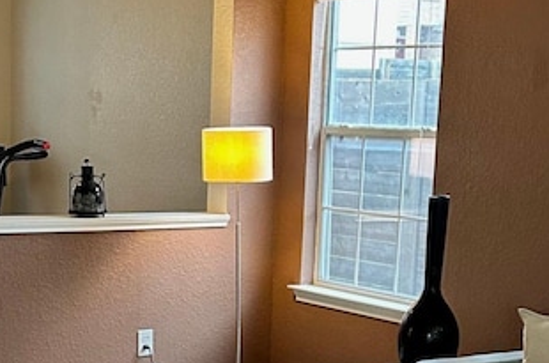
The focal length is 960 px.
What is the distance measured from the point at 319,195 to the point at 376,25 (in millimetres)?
857

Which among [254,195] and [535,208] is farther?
[254,195]

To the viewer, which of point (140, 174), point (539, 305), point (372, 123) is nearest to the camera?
point (539, 305)

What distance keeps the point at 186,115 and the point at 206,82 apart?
225 millimetres

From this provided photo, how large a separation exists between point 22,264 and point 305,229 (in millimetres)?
1349

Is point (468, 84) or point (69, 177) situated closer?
point (468, 84)

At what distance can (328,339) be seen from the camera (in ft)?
14.8

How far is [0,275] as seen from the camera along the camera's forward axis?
4.04 meters

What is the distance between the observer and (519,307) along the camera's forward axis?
12.3 feet

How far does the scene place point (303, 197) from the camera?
4625mm

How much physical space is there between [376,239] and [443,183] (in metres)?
0.50

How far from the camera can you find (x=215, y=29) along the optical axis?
461cm

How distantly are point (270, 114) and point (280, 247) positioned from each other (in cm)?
65

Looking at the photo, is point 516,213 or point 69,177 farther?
point 69,177

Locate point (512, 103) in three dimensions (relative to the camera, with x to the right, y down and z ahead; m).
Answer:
(0.91, -0.30, 3.76)

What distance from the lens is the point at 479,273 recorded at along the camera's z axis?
12.8 feet

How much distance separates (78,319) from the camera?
4249 millimetres

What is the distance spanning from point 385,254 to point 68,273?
1405mm

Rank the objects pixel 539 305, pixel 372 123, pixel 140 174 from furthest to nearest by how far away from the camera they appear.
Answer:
pixel 140 174 → pixel 372 123 → pixel 539 305

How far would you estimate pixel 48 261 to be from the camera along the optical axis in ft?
13.6

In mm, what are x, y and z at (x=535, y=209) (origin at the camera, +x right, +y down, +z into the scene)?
(974, 103, 3697)

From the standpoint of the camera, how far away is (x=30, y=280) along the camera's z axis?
13.5 feet

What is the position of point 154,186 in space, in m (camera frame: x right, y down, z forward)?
(-0.65, 0.03, 5.24)
